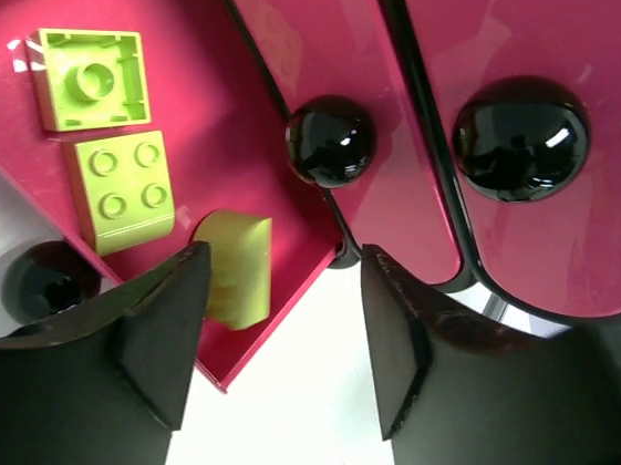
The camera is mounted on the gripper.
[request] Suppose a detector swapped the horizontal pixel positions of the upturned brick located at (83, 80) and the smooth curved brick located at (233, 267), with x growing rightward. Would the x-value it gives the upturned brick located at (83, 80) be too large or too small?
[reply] too large
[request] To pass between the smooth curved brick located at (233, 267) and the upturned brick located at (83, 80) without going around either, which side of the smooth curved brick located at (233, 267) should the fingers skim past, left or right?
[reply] left
